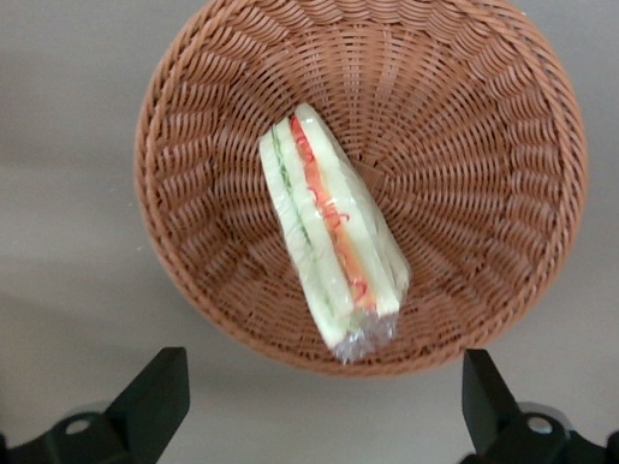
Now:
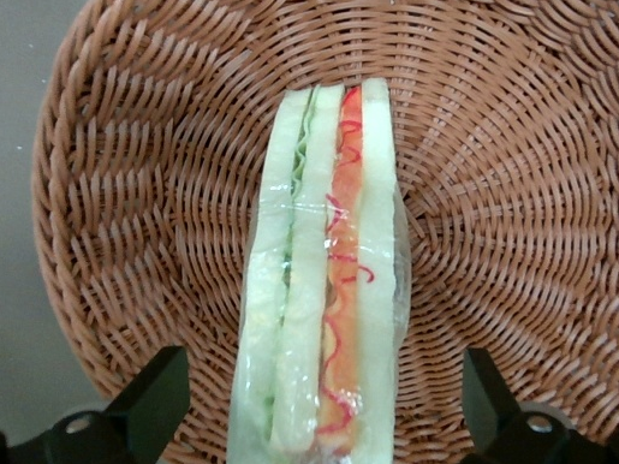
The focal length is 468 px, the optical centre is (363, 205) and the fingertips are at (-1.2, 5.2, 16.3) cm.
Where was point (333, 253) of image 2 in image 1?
[323, 215]
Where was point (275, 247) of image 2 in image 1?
[294, 227]
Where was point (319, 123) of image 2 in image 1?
[284, 147]
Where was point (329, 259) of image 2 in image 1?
[324, 219]
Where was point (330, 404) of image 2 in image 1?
[354, 287]
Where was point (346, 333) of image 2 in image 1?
[347, 250]
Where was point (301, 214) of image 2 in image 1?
[299, 204]
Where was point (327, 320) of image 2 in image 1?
[336, 249]
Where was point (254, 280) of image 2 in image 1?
[292, 249]
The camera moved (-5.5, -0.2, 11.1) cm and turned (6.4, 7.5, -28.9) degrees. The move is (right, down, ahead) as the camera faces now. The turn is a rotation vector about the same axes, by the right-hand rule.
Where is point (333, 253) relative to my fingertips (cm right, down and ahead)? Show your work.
Match in image 1: (323, 215)
Lens distortion: small
Corrected for the turn = (323, 215) rotated by (-6.4, -7.5, 28.9) degrees = (249, 230)
Disparity in x = 249 - 333 = -84 px
Pixels from centre = 249 - 363 = -114 px
Depth = (focal length * move right - pixels from centre * move ahead) / disparity = (468 * (-5.5) - (-114) * 11.1) / (-84) = (-2574 - (-1265.4)) / (-84) = -1308.6 / (-84) = 15.6 cm
Right of the camera = (x - centre x) * depth / focal length = (333 - 363) * 15.6 / 468 = -1.0 cm
Down from the camera = (y - centre y) * depth / focal length = (253 - 205) * 15.6 / 468 = 1.6 cm
Offset = (right, down, depth) - fingertips = (-1.0, 1.6, 15.6) - (-1.2, 5.2, 16.3) = (0.2, -3.6, -0.7) cm
Between the fingers? no
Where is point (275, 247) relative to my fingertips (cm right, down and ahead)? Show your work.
Match in image 1: (294, 227)
Lens distortion: small
Corrected for the turn = (294, 227) rotated by (-6.4, -7.5, 28.9) degrees = (216, 226)
Disparity in x = 216 - 275 = -59 px
Pixels from centre = 216 - 363 = -147 px
Depth = (focal length * move right - pixels from centre * move ahead) / disparity = (468 * (-5.5) - (-147) * 11.1) / (-59) = (-2574 - (-1631.7)) / (-59) = -942.3 / (-59) = 16.0 cm
Right of the camera = (x - centre x) * depth / focal length = (275 - 363) * 16.0 / 468 = -3.0 cm
Down from the camera = (y - centre y) * depth / focal length = (247 - 205) * 16.0 / 468 = 1.4 cm
Offset = (right, down, depth) - fingertips = (-3.0, 1.4, 16.0) - (-1.2, 5.2, 16.3) = (-1.8, -3.8, -0.3) cm
Between the fingers? no
